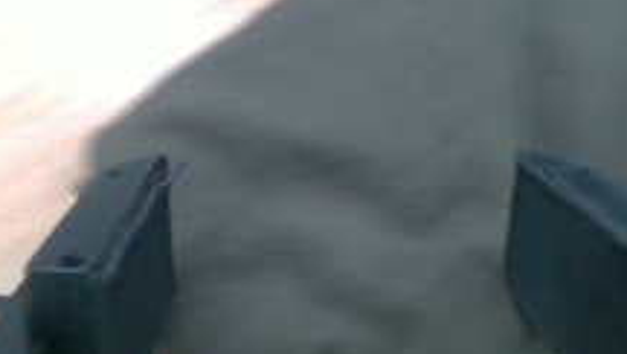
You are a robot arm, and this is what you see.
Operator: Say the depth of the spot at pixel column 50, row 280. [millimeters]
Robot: about 67 millimeters
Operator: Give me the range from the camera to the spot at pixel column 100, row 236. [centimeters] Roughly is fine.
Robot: about 8 centimeters
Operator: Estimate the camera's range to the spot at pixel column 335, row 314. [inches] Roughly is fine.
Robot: about 5 inches
